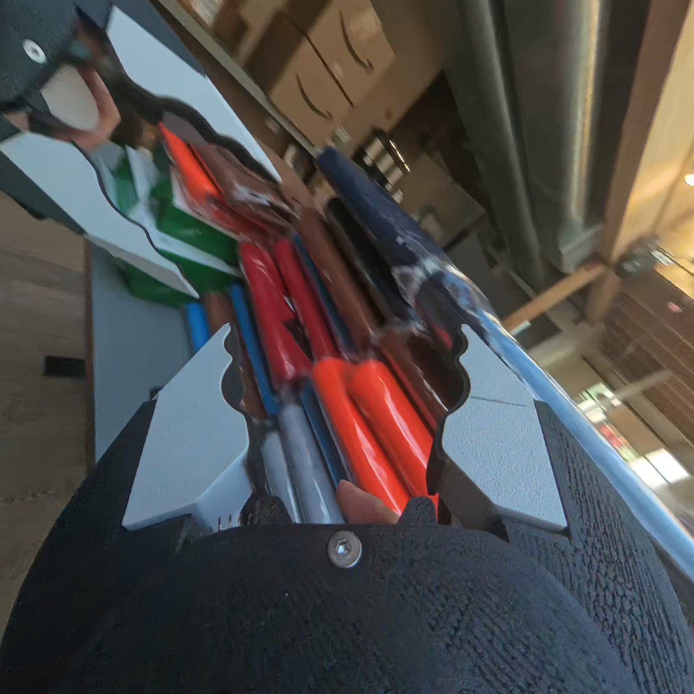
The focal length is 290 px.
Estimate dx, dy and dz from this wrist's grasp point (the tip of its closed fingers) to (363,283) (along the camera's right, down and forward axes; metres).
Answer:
(0.024, -0.076, 0.257)

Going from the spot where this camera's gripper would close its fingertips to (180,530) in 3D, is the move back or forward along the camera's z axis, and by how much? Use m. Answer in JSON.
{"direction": "back", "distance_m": 0.097}

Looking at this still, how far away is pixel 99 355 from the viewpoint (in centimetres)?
40.2

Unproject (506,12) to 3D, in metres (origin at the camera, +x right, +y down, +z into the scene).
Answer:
(1.111, -2.323, 2.022)

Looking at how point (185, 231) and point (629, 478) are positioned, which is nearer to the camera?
point (629, 478)

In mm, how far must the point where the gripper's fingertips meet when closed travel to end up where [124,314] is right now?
476

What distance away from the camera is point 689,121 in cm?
220.2

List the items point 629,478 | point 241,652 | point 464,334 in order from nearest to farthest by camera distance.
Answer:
point 241,652 < point 464,334 < point 629,478

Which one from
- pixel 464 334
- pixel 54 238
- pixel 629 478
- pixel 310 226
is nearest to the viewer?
pixel 464 334

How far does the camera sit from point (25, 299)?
116.0 centimetres

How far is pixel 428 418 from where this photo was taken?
285 millimetres

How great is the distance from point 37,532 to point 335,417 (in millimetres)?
1127

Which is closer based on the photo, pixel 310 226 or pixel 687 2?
pixel 310 226

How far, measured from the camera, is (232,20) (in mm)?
2050

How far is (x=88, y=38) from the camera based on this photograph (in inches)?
5.50

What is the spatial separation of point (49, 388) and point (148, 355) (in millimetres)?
989

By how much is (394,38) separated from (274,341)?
5.772 meters

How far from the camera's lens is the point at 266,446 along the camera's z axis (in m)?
0.384

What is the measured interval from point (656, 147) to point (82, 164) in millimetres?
3653

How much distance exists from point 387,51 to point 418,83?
3406mm

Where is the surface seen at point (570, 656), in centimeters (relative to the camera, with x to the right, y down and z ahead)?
(3.0, 4.2, 3.9)

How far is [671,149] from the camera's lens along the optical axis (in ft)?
7.878

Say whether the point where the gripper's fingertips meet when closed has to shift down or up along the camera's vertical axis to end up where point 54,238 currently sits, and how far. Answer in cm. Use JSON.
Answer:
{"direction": "up", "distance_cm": 50.8}

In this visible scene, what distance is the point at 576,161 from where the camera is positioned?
264.5cm

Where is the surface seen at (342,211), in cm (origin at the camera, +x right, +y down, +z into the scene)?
(-0.7, -20.6, 44.2)

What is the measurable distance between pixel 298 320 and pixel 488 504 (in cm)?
43.0

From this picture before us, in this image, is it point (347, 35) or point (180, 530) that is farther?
point (347, 35)
